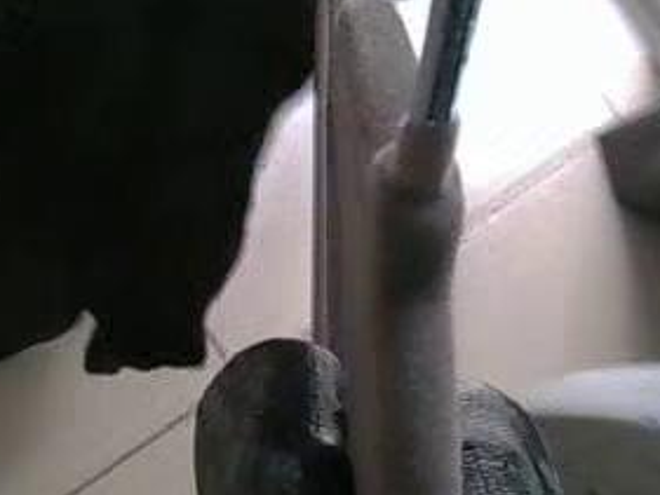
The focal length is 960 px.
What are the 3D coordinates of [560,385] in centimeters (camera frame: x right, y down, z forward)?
(9.5, 5.9, 39.3)

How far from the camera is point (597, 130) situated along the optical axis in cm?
111.5

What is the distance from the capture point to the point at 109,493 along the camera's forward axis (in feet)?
2.468

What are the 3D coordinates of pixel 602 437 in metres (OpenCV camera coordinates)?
(0.102, 0.072, 0.353)

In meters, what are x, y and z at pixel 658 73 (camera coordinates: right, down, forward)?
(0.400, -0.210, 1.186)

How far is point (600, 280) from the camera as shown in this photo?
40.47 inches

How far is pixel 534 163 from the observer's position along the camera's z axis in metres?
1.062

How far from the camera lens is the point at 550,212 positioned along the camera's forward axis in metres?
1.031

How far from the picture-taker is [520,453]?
6.9cm

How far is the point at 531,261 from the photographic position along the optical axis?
0.998 m

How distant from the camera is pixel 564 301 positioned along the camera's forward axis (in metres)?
0.998

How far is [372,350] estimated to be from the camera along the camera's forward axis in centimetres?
6.5
